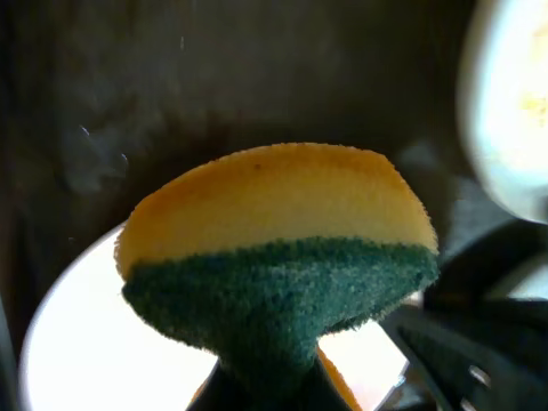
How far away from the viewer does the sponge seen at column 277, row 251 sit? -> 2.5 inches
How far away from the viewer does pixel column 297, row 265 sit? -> 2.5 inches
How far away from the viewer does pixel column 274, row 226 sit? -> 2.6 inches
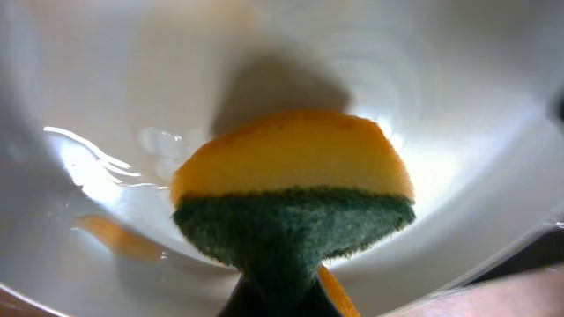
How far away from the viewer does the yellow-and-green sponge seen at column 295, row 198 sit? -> 2.5 inches
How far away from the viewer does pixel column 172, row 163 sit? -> 3.5 inches
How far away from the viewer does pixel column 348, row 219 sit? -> 2.7 inches
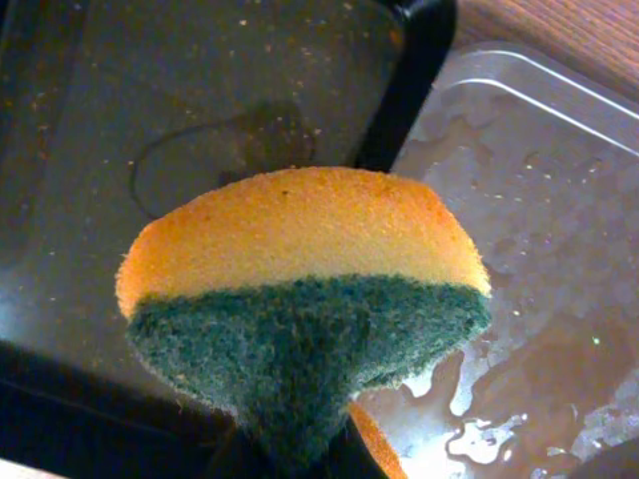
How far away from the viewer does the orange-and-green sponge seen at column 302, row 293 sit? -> 2.6 inches
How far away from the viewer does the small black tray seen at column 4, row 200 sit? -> 7.9 inches
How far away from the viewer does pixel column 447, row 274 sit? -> 2.8 inches
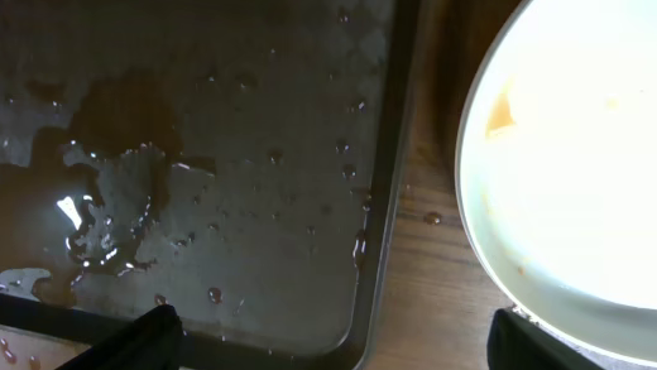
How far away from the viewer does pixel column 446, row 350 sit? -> 8.9 inches
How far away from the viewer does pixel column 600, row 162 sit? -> 6.7 inches
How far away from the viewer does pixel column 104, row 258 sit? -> 9.8 inches
